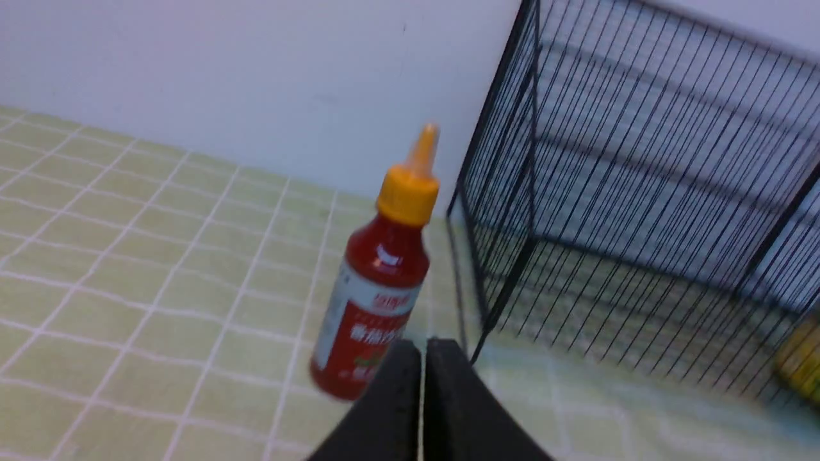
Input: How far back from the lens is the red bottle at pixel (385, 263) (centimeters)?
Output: 32.5 cm
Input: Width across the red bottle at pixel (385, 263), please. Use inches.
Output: 1.9 in
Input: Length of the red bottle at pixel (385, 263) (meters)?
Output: 0.178 m
